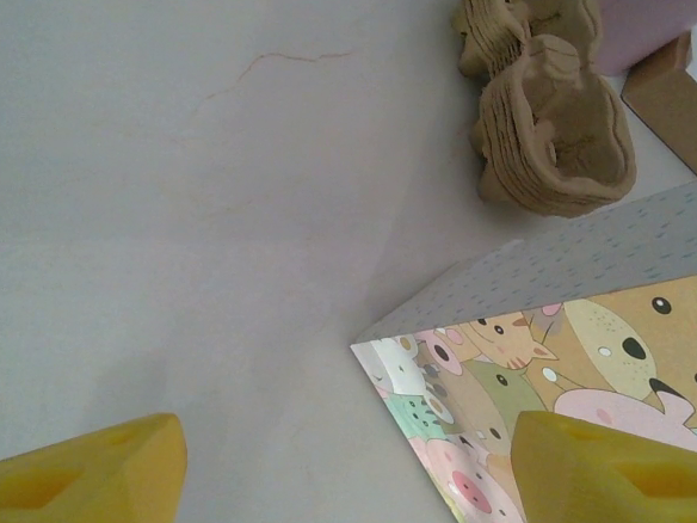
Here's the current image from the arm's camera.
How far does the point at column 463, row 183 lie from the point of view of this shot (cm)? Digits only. 36.0
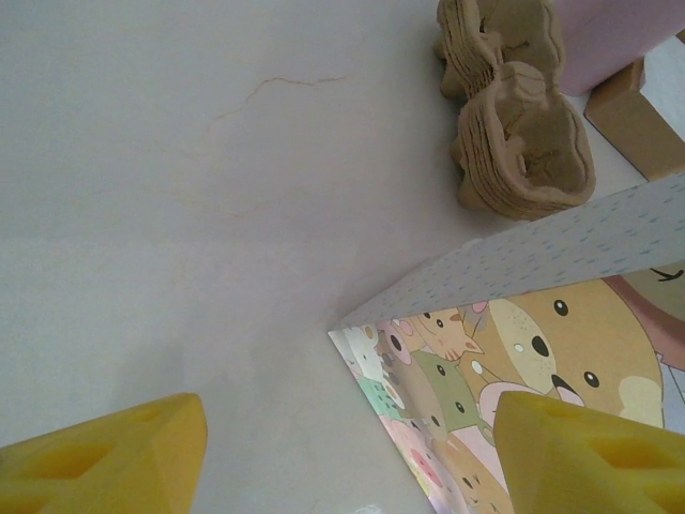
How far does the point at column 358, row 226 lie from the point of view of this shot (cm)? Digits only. 32.3
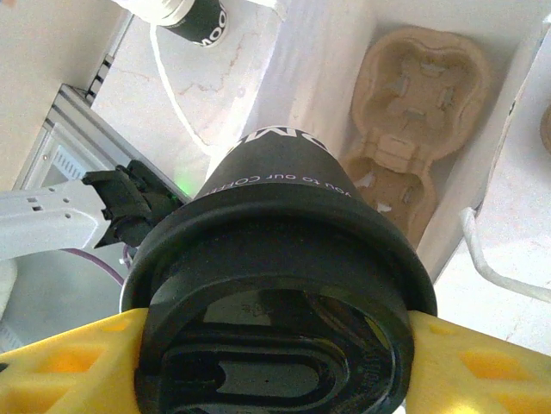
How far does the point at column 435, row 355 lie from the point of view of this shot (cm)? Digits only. 7.2
